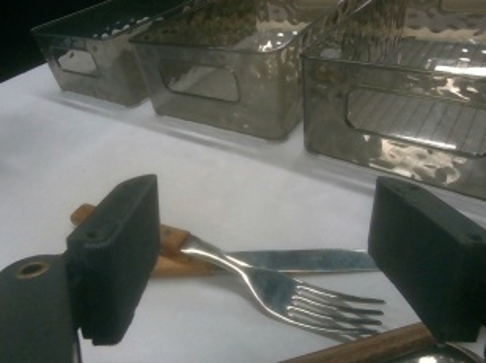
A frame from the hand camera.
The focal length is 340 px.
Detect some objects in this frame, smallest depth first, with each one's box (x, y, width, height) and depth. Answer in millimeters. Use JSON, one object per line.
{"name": "silver fork", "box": [181, 236, 203, 102], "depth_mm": 173}
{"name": "knife with wooden handle", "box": [71, 204, 306, 73], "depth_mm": 191}

